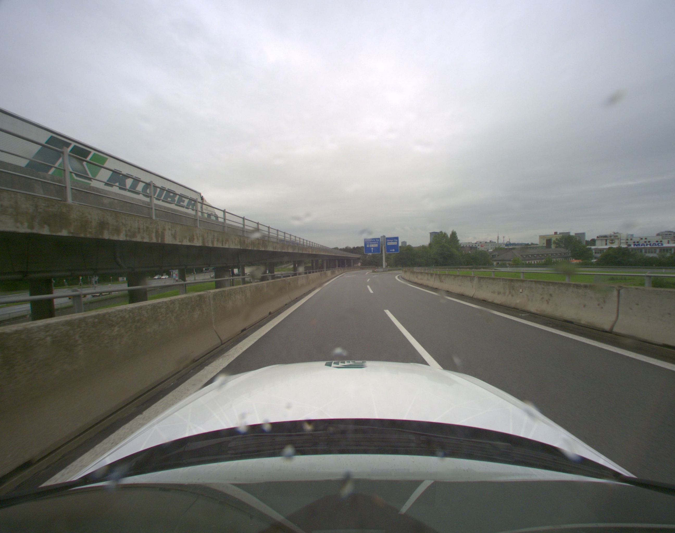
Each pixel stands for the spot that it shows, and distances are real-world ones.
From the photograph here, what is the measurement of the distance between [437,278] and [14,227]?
56.9 feet

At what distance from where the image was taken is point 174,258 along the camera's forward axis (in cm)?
1340

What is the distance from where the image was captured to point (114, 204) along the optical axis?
7.87 meters

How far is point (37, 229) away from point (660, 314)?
11.6 meters

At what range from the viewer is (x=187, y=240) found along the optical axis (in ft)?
29.5

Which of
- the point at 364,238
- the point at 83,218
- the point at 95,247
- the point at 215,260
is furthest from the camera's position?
the point at 364,238

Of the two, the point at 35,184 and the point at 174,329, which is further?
the point at 35,184

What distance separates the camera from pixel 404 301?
35.6ft

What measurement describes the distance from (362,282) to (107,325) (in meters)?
36.8

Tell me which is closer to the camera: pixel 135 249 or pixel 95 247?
pixel 95 247

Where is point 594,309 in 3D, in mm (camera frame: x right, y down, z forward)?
(5924, 1033, 5919)

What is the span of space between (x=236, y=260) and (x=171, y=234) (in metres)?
13.2

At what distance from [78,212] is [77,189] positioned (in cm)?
232

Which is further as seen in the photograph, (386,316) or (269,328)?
(386,316)

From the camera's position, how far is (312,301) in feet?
37.0

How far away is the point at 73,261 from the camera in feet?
27.9

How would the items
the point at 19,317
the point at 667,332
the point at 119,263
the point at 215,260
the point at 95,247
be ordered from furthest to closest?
the point at 19,317 > the point at 215,260 > the point at 119,263 > the point at 95,247 > the point at 667,332

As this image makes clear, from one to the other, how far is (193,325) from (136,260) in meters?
9.49

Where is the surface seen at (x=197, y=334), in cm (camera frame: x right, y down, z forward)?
(-246, 116, 427)

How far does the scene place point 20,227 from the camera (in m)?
4.40

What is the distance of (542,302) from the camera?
24.7 feet

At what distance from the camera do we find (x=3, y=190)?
4.35 metres

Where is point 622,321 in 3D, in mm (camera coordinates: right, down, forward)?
(5858, 1169, 5284)
